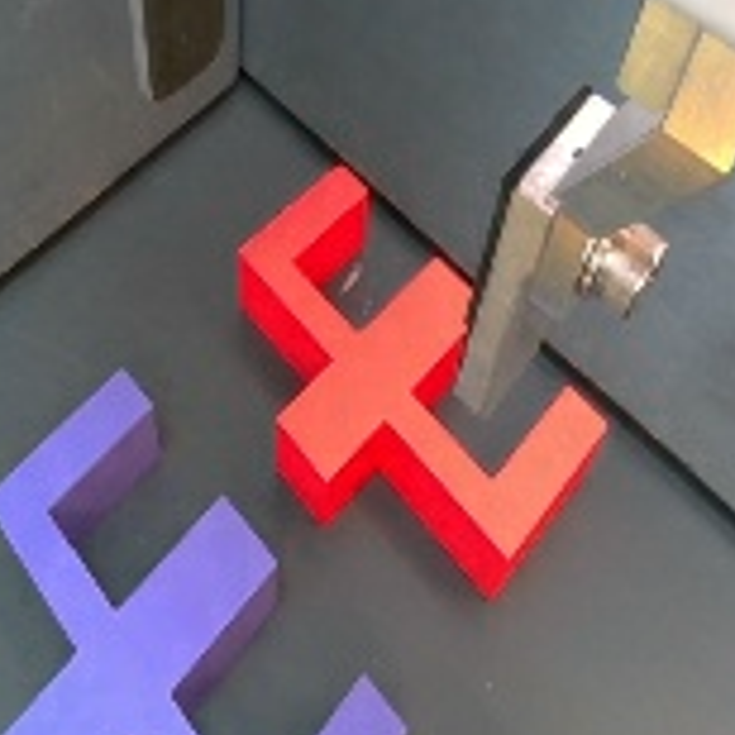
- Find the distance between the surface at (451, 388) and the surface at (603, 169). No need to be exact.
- 242 mm.
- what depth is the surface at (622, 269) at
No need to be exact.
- 131 mm.
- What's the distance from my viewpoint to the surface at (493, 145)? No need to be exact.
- 371 mm.
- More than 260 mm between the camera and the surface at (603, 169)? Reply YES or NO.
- NO.
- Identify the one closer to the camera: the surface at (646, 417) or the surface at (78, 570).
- The surface at (78, 570).
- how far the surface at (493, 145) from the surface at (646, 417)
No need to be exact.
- 118 mm.
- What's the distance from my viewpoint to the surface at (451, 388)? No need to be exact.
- 351 mm.
